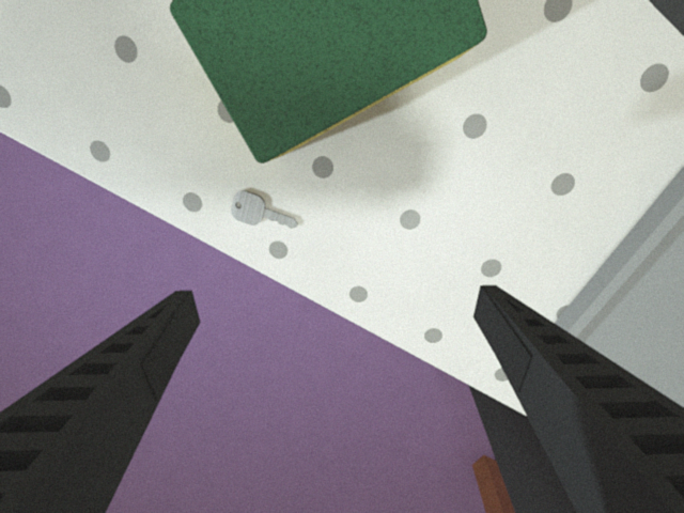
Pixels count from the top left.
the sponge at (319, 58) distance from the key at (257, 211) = 92 millimeters.
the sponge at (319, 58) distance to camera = 132 millimeters.
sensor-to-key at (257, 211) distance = 196 millimeters.
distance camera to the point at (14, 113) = 189 millimeters.
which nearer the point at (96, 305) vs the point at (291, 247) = The point at (291, 247).
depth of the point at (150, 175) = 196 millimeters.
